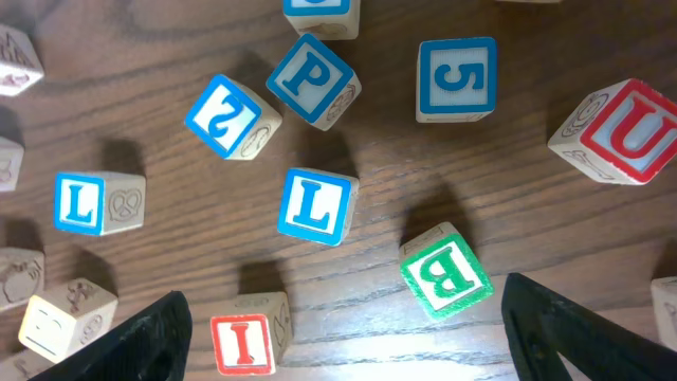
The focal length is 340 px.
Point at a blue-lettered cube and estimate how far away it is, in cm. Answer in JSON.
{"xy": [457, 80], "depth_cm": 14.0}
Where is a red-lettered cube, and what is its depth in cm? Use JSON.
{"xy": [615, 139], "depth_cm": 13.0}
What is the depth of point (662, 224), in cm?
15.5
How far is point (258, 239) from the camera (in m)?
0.192
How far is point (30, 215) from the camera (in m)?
0.221
